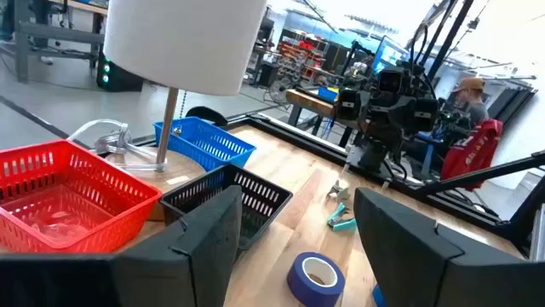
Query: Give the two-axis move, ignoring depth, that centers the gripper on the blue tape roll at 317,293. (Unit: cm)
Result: right by 3.5 centimeters; down by 18.5 centimeters
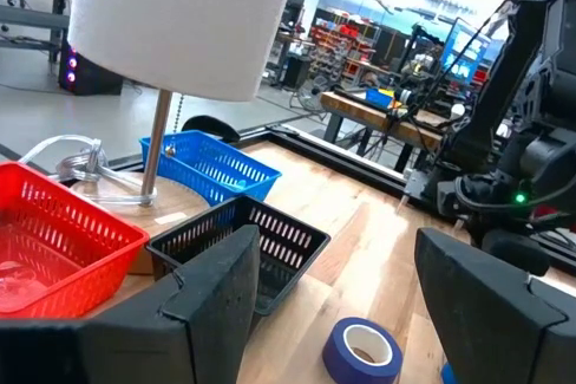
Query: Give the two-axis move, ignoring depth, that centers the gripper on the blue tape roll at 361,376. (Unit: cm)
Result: right by 3.4 centimeters; down by 18.7 centimeters
